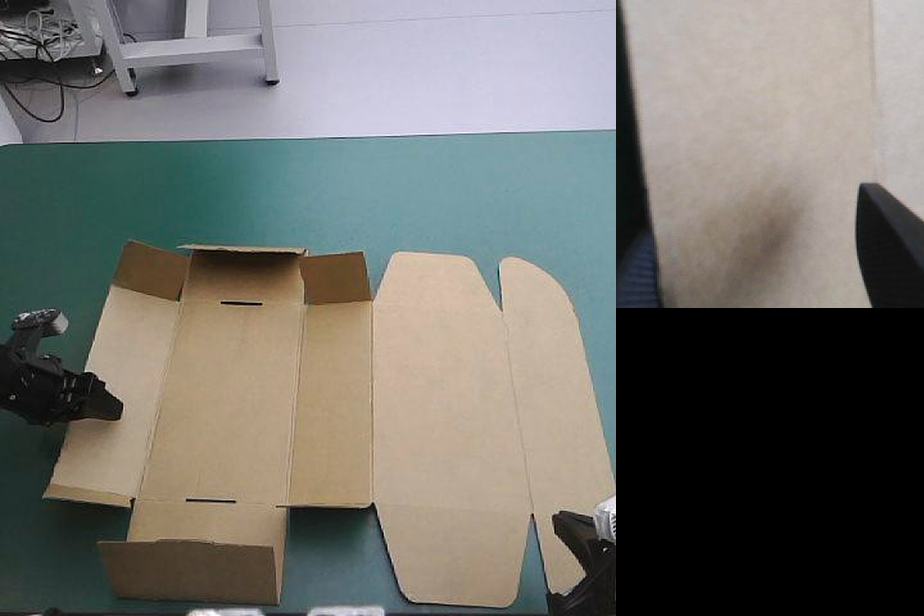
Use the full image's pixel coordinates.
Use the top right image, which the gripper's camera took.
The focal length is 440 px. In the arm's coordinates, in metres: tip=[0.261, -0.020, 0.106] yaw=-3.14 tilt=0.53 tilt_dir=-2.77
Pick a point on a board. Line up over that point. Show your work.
Board: at (748, 91)
Going straight down, the gripper lands at: (766, 218)
Error right in the image ≈ -0.003 m
Error up in the image ≈ 0.035 m
Image right, in the arm's axes = (cos(yaw), sin(yaw)) = (cos(-3.14), sin(-3.14)) = (-1.000, -0.002)
Image up, in the arm's axes = (-sin(yaw), cos(yaw)) = (0.002, -1.000)
Move = error right × image right + error up × image up = -0.003 × (-1.000, -0.002) + 0.035 × (0.002, -1.000) = (0.003, -0.035) m
Goal = tip + move = (0.261, -0.020) + (0.003, -0.035) = (0.264, -0.055) m
Distance to move = √(0.003² + (-0.035)²) = 0.035 m
Lined up before the move (within 0.02 m)? 0.035 ≥ 0.02, so no
